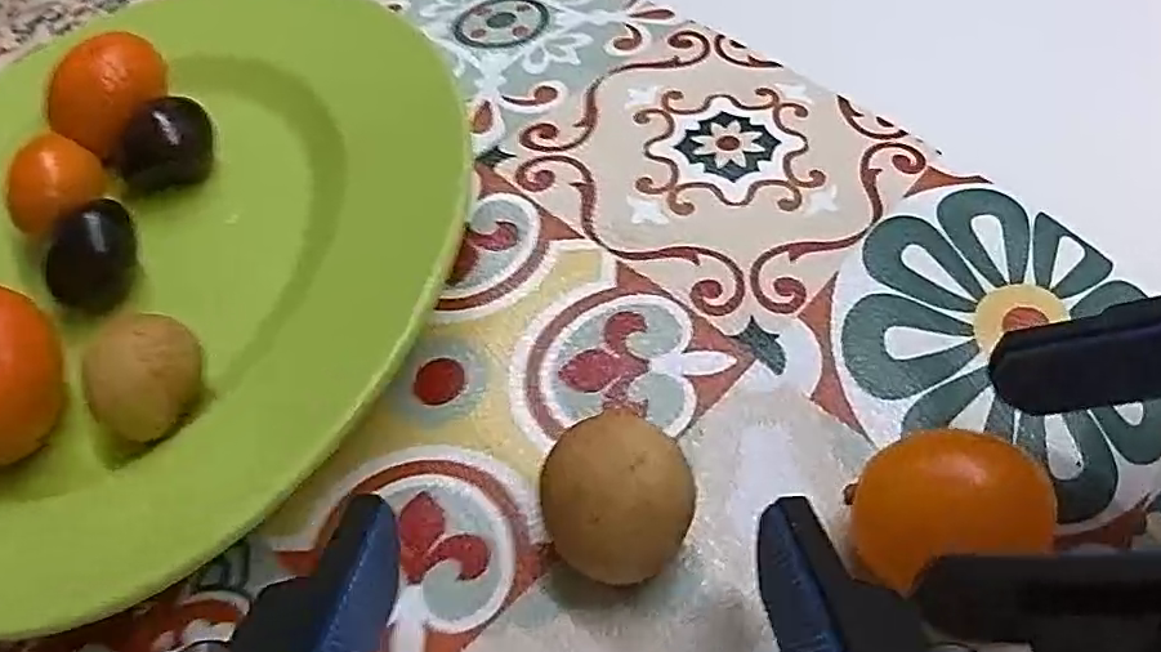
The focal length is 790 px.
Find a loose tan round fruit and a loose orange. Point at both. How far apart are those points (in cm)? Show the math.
Loose tan round fruit: at (616, 495), depth: about 12.6 cm
Loose orange: at (955, 508), depth: about 11.7 cm
Difference in the image plane: about 5.6 cm
Depth difference = 12.6 - 11.7 = 0.9 cm
Straight-line distance = sqrt(difference in the image plane^2 + depth difference^2) = sqrt(5.6^2 + 0.9^2) = 5.7 cm
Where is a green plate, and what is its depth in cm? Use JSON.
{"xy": [330, 260], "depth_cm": 17.3}
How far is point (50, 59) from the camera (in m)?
0.229
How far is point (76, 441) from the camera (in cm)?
15.3
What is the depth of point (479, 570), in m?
0.142
